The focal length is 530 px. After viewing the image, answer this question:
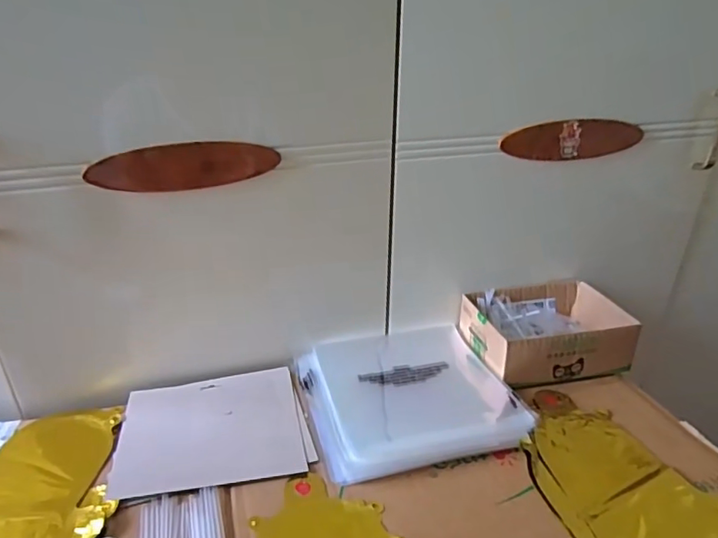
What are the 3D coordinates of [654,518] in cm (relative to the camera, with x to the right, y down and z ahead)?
(26.8, 22.7, 48.7)

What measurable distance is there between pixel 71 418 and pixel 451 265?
512 millimetres

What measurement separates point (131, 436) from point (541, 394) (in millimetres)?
473

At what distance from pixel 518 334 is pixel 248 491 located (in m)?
0.395

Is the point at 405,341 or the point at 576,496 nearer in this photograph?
the point at 576,496

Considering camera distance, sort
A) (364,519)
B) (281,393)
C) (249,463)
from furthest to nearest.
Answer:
(281,393) > (249,463) > (364,519)

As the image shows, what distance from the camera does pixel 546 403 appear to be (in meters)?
0.621

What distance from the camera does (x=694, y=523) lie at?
0.482 m

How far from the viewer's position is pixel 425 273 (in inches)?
28.81

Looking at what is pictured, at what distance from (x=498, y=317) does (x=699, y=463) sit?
10.36 inches

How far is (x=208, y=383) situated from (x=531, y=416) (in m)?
0.381

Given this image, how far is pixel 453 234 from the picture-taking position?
72.3cm

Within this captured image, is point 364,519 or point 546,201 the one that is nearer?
point 364,519

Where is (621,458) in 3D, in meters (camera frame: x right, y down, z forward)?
(0.271, 0.196, 0.554)

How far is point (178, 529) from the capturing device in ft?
1.535

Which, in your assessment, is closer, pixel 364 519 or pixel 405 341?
pixel 364 519

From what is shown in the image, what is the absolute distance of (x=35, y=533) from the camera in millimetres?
458

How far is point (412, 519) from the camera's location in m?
0.488

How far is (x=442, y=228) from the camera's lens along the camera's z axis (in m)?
0.721

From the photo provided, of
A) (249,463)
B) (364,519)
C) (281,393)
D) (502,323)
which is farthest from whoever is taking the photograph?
(502,323)

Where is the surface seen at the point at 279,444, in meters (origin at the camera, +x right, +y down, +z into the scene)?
(-0.085, 0.189, 0.561)

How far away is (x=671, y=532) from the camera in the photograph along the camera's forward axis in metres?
0.474

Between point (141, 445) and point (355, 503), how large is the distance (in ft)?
0.766
